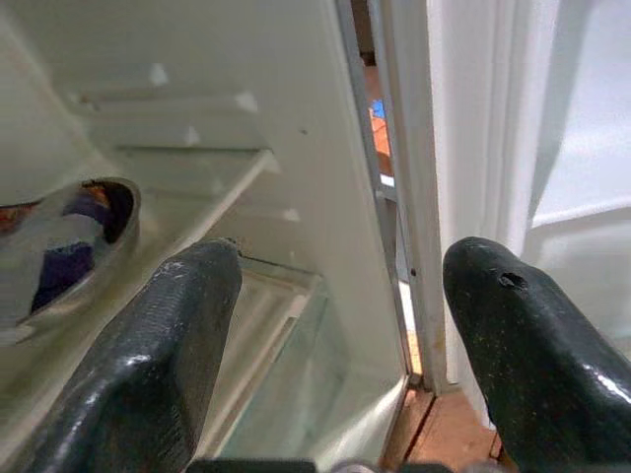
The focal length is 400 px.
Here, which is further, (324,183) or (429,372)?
(429,372)

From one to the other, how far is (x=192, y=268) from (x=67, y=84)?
16.91 inches

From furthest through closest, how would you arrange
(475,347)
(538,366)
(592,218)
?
(592,218), (475,347), (538,366)

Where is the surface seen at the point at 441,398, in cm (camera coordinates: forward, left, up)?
(63.0, -19.5, -25.8)

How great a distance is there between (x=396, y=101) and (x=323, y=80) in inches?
2.17

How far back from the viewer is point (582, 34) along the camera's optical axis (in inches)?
9.61

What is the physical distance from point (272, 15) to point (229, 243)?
22.0 centimetres

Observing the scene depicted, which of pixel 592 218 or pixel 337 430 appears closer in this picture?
pixel 592 218

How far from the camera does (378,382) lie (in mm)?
613

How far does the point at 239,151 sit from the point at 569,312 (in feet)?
1.13

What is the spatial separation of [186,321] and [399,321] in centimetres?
46.2

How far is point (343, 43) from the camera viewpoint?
264 mm

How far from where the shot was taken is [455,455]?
57.4cm

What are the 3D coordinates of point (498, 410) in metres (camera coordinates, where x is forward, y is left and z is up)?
(0.077, -0.035, -0.034)

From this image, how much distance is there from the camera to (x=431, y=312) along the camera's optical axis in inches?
18.06

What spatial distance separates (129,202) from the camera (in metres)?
0.32

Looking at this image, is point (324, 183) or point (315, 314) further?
point (315, 314)

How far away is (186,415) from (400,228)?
32.8cm

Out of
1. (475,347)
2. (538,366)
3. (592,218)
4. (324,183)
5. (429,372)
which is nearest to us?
(538,366)

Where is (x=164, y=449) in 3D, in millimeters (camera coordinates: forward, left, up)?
(63, 24, -34)

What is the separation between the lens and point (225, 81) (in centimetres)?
32.3

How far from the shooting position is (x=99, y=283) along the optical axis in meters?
0.27

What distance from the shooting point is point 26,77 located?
1.373 ft
